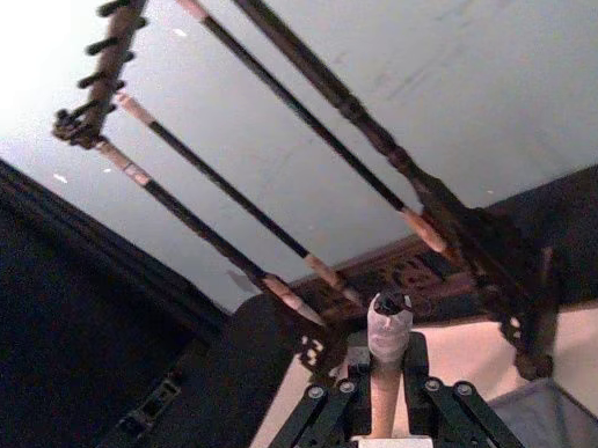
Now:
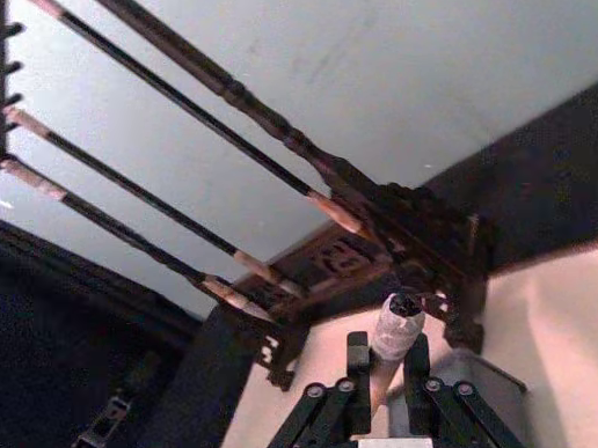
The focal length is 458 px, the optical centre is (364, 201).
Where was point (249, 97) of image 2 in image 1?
[364, 113]
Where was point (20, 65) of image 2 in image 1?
[133, 55]
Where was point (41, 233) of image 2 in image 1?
[89, 210]
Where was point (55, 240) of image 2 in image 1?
[101, 218]
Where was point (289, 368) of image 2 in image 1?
[331, 373]
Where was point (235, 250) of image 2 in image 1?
[307, 253]
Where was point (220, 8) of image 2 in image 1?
[315, 20]
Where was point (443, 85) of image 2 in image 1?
[522, 115]
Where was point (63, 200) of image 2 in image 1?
[146, 186]
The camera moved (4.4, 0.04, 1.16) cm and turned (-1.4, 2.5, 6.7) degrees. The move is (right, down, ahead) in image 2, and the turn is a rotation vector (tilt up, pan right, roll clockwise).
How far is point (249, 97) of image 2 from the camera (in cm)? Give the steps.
In image 1: (364, 113)
Lens distortion: small
Corrected for the turn = (364, 113) rotated by (1.4, -2.5, -6.7) degrees = (333, 103)
Disparity in x = 333 − 249 = 84 px
Pixels from centre = 333 − 364 = -31 px
Depth = (focal length × move right − pixels from centre × move ahead) / disparity = (458 × 4.4 − (-31) × 1.16) / 84 = (2015.2 − (-35.96)) / 84 = 2051.16 / 84 = 24.4 cm
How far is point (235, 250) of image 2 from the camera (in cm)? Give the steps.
In image 1: (307, 253)
Lens distortion: small
Corrected for the turn = (307, 253) rotated by (1.4, -2.5, -6.7) degrees = (293, 249)
Disparity in x = 293 − 235 = 58 px
Pixels from centre = 293 − 364 = -71 px
Depth = (focal length × move right − pixels from centre × move ahead) / disparity = (458 × 4.4 − (-71) × 1.16) / 58 = (2015.2 − (-82.36)) / 58 = 2097.56 / 58 = 36.2 cm
